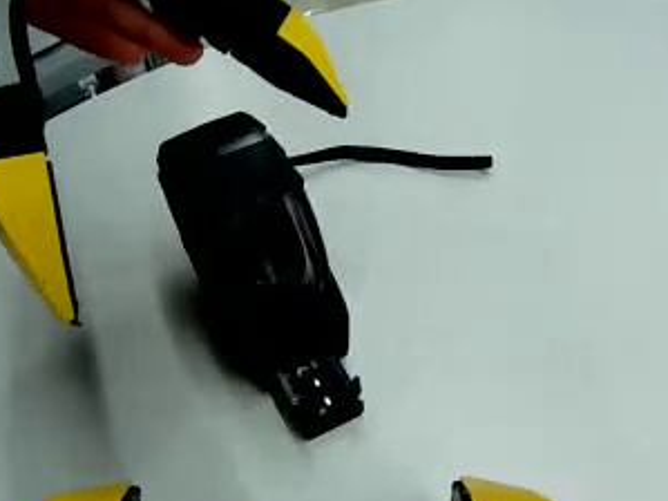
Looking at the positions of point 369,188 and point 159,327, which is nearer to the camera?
point 159,327

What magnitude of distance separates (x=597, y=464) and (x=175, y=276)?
211 millimetres

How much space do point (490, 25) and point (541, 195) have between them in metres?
0.305

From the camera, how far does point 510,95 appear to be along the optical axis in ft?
1.083

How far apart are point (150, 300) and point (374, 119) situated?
195mm

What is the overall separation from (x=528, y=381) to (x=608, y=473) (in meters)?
0.049

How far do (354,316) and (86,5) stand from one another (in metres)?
0.171

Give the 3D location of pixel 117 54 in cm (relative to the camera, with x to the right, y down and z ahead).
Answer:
(-8.6, -8.0, 16.5)

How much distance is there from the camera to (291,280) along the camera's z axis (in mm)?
153

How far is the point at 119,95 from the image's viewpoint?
1.491ft

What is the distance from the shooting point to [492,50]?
0.398m

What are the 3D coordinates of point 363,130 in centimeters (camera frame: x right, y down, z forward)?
(2.0, -8.1, 31.4)

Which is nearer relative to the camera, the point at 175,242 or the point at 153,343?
the point at 153,343

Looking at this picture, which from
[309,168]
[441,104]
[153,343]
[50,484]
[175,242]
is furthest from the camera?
[441,104]

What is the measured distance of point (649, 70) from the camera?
1.166ft

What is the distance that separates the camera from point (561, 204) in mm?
236

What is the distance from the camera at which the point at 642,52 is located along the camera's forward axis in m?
0.388

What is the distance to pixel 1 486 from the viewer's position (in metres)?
0.151

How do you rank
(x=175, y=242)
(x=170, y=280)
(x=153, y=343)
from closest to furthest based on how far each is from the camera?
(x=153, y=343) < (x=170, y=280) < (x=175, y=242)

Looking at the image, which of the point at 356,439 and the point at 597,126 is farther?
the point at 597,126

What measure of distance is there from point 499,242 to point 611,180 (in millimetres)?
95

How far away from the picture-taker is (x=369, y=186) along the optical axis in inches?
10.46

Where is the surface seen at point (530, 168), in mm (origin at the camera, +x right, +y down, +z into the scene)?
(117, -48, 261)
